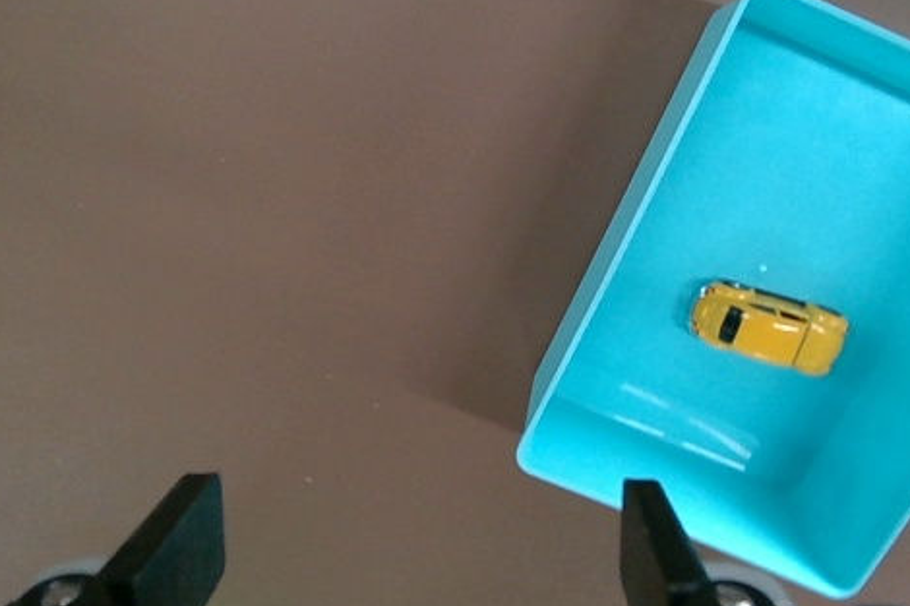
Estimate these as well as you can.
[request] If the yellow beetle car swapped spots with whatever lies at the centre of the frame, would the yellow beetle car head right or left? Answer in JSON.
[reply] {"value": "left"}
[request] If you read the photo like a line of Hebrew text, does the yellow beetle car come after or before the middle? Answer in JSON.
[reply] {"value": "before"}
